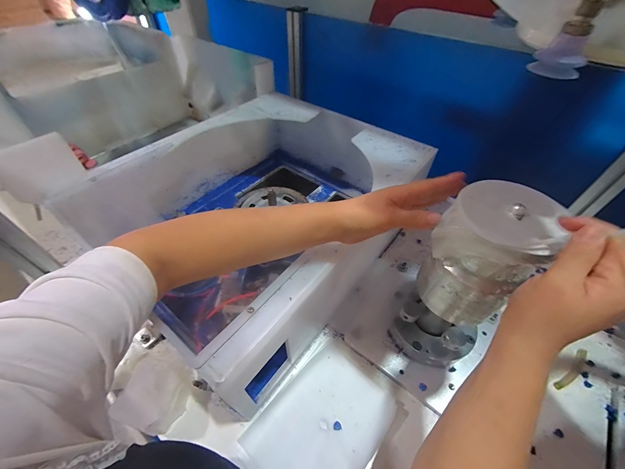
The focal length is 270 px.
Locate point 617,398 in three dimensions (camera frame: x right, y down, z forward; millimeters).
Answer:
(476, 257, 422)

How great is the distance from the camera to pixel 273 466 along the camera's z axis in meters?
0.362

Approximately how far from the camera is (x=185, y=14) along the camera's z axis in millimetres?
805

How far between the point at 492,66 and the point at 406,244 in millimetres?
521

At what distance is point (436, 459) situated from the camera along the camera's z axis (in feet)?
0.823

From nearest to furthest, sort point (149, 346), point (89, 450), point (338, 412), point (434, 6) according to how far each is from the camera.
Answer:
point (89, 450)
point (338, 412)
point (149, 346)
point (434, 6)

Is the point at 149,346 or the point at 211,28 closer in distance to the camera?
the point at 149,346

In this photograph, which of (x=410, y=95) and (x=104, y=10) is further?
(x=410, y=95)

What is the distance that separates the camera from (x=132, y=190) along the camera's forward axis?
21.15 inches

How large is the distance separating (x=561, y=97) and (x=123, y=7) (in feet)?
3.138

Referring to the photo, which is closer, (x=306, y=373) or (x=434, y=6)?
(x=306, y=373)

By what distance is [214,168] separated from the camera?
2.256 feet

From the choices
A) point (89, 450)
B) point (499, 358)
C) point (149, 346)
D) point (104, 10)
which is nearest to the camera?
point (89, 450)

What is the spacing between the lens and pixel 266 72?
70.2 cm

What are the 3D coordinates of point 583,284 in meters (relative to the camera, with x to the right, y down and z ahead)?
(0.208, 0.038, 0.207)

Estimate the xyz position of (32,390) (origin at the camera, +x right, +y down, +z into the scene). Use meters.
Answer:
(-0.164, 0.092, 0.158)

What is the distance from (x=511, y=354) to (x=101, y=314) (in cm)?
33.5

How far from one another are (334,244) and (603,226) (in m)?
0.259

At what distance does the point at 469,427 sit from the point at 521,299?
12.5cm

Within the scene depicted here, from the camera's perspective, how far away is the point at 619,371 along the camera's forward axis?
44.9 cm

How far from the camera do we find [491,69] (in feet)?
2.292

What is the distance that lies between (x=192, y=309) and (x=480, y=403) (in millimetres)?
491

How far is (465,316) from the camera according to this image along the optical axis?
0.358 m
